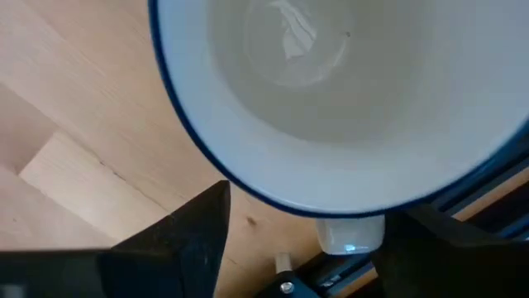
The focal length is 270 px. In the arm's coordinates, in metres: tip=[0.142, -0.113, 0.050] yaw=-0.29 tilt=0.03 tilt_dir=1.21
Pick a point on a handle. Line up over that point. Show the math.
Handle: pixel (351, 236)
Spot straight below the gripper: (281, 144)
Error right in the image ≈ 0.013 m
Error up in the image ≈ 0.007 m (as if seen from straight overhead; perspective puts the point's pixel below the landing spot)
Image right, in the arm's axes = (cos(yaw), sin(yaw)) = (cos(-0.29), sin(-0.29)) = (0.958, -0.286)
Image up, in the arm's axes = (-sin(yaw), cos(yaw)) = (0.286, 0.958)
Move = error right × image right + error up × image up = 0.013 × (0.958, -0.286) + 0.007 × (0.286, 0.958) = (0.014, 0.003) m
New position = tip + move = (0.142, -0.113) + (0.014, 0.003) = (0.156, -0.110) m
Distance to move = √(0.014² + 0.003²) = 0.014 m
Lined up already (within 0.02 m)? 0.014 < 0.02, so yes
